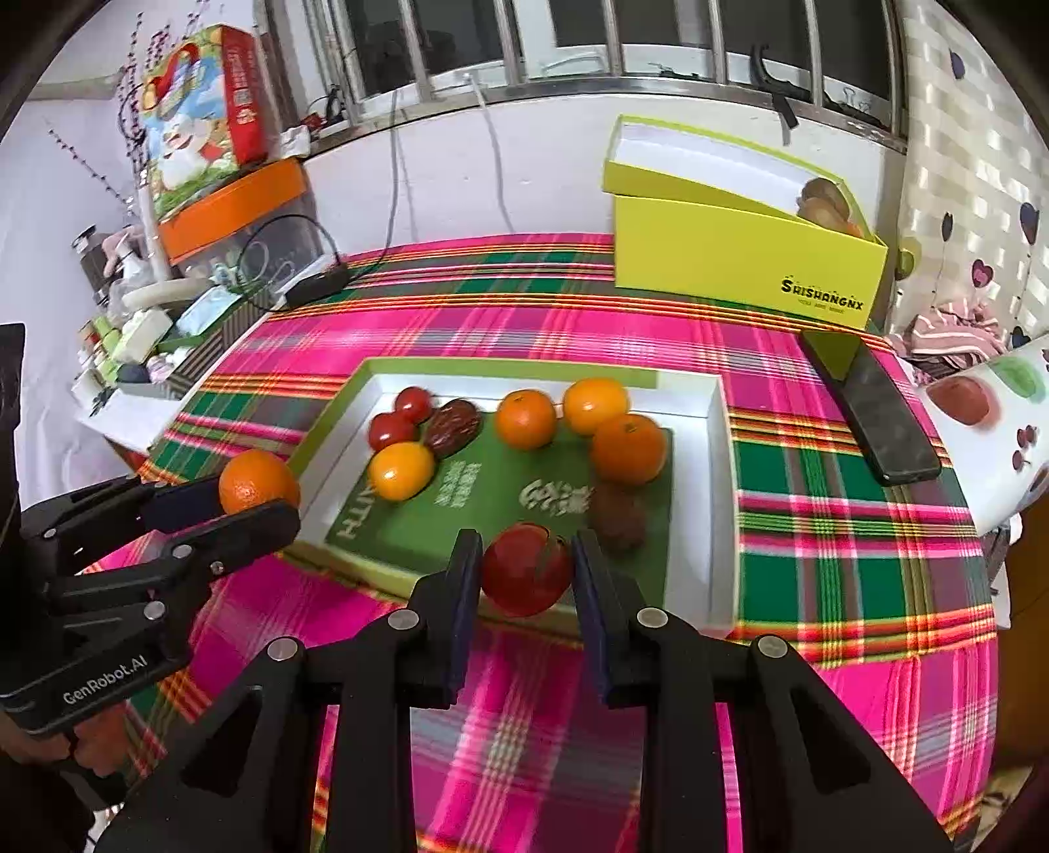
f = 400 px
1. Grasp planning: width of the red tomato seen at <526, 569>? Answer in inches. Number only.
1
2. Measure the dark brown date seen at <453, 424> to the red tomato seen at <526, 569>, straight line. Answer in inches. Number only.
6
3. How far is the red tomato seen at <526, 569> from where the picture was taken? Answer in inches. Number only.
4
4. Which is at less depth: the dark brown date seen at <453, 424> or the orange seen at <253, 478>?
orange
